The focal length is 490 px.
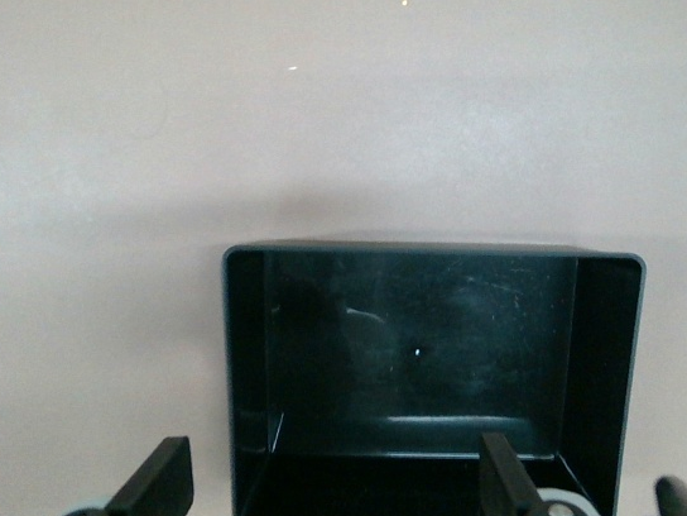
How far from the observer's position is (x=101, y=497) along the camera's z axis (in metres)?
0.53

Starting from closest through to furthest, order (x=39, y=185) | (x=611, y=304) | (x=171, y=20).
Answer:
1. (x=611, y=304)
2. (x=171, y=20)
3. (x=39, y=185)

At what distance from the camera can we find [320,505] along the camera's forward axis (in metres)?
0.42

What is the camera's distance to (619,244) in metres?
0.45

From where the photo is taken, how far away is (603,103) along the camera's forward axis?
0.43 metres

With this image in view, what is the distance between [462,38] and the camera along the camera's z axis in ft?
1.42

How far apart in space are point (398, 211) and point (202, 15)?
249 mm

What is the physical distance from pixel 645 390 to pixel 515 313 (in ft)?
0.53

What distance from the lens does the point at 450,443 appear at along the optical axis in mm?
493

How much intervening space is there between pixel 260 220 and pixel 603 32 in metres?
0.35

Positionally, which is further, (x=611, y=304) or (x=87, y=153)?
(x=87, y=153)

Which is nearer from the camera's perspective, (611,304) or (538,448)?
(611,304)

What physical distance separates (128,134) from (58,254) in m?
0.14

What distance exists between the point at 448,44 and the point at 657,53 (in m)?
0.19

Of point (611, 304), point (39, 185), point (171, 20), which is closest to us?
point (611, 304)

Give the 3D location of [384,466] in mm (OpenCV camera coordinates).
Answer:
(41, 206, 478)

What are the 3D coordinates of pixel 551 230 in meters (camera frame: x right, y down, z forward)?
(0.198, -0.026, 0.455)

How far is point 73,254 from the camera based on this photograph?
1.607ft

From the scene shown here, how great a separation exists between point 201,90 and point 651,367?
0.51 metres

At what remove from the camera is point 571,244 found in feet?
1.50

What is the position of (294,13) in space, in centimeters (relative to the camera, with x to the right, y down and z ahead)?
(-4.3, -21.8, 43.8)

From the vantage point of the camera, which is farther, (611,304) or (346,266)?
(346,266)

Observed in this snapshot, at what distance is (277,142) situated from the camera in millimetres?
459
